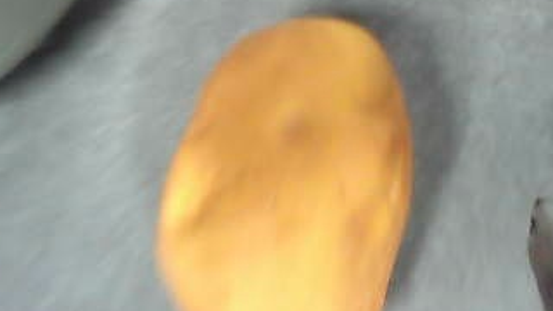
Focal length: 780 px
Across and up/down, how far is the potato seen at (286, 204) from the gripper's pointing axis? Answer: 0.6 cm right, then 2.1 cm down
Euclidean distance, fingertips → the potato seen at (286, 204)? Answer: Roughly 4.5 cm
